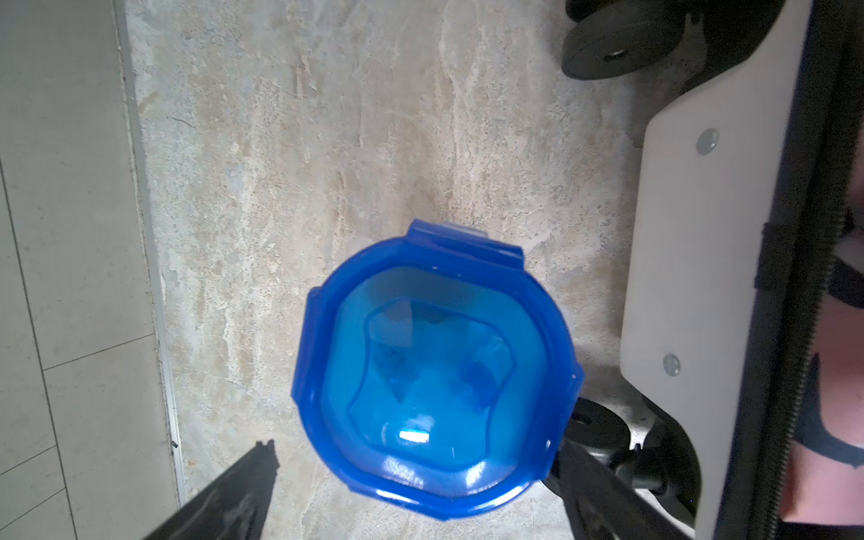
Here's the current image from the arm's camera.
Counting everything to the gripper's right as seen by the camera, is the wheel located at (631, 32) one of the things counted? yes
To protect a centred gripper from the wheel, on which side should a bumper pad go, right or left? right
